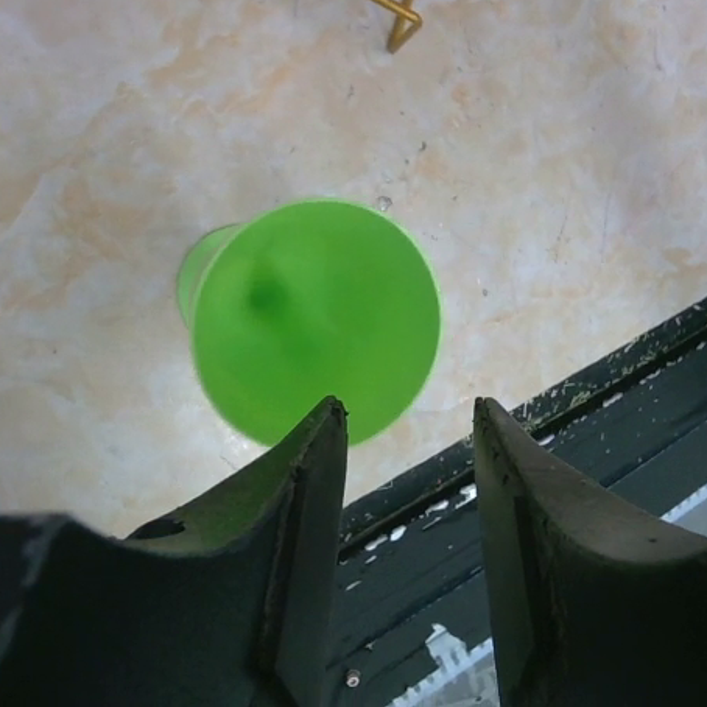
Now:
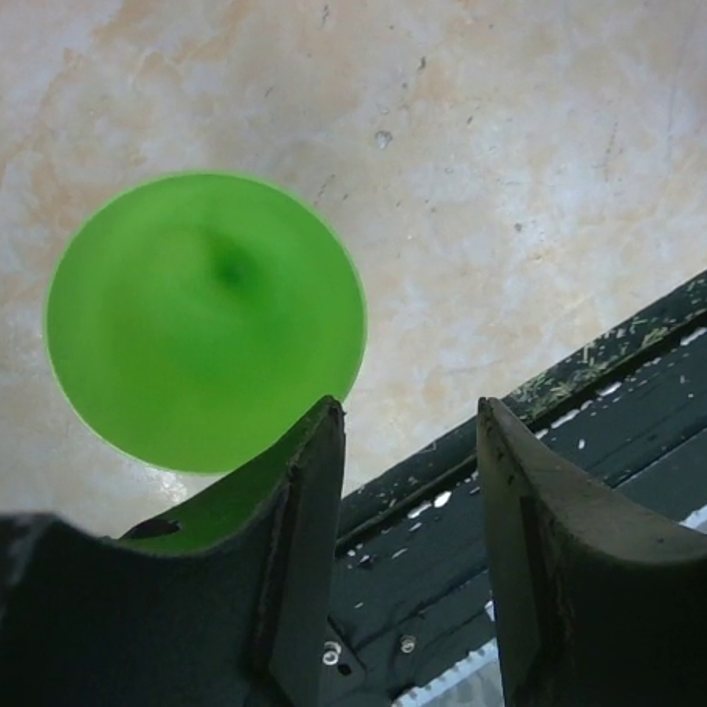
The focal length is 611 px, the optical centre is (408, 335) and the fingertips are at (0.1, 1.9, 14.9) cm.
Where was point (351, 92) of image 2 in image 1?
[363, 160]
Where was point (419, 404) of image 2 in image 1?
[387, 441]
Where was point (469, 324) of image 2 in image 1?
[438, 371]
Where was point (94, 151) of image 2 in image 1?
[128, 176]
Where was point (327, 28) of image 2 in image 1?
[350, 105]
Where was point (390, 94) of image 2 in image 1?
[394, 166]
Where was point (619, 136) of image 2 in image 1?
[567, 227]
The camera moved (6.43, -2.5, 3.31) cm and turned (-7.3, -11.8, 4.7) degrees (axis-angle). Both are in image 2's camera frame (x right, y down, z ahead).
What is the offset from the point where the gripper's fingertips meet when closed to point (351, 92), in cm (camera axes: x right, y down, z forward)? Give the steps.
In image 1: (363, 160)
Lens distortion: small
Corrected for the turn = (363, 160) rotated by (7.3, 11.8, -4.7) degrees = (472, 70)
Disparity in x = 472 − 351 = 121 px
Pixels from centre = 472 − 408 = 64 px
Depth = (focal length × move right − pixels from centre × move ahead) ÷ disparity = (611 × 6.43 − 64 × 3.31) ÷ 121 = (3928.73 − 211.84) ÷ 121 = 3716.89 ÷ 121 = 30.7 cm
Right of the camera = (x − centre x) × depth ÷ focal length = (351 − 408) × 30.7 ÷ 611 = -2.9 cm
Down from the camera = (y − centre y) × depth ÷ focal length = (92 − 335) × 30.7 ÷ 611 = -12.2 cm
From the fingertips = (right, down, depth) − fingertips = (-2.9, -12.2, 30.7) − (0.1, 1.9, 14.9) = (-3.0, -14.1, 15.8) cm
Between the fingers? no
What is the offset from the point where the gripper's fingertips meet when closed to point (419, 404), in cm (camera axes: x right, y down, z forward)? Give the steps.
In image 1: (387, 441)
Lens distortion: small
Corrected for the turn = (387, 441) rotated by (7.3, 11.8, -4.7) degrees = (519, 359)
Disparity in x = 519 − 419 = 100 px
Pixels from centre = 519 − 408 = 111 px
Depth = (focal length × move right − pixels from centre × move ahead) ÷ disparity = (611 × 6.43 − 111 × 3.31) ÷ 100 = (3928.73 − 367.41) ÷ 100 = 3561.32 ÷ 100 = 35.6 cm
Right of the camera = (x − centre x) × depth ÷ focal length = (419 − 408) × 35.6 ÷ 611 = 0.6 cm
Down from the camera = (y − centre y) × depth ÷ focal length = (404 − 335) × 35.6 ÷ 611 = 4.0 cm
From the fingertips = (right, down, depth) − fingertips = (0.6, 4.0, 35.6) − (0.1, 1.9, 14.9) = (0.5, 2.1, 20.7) cm
Between the fingers? no
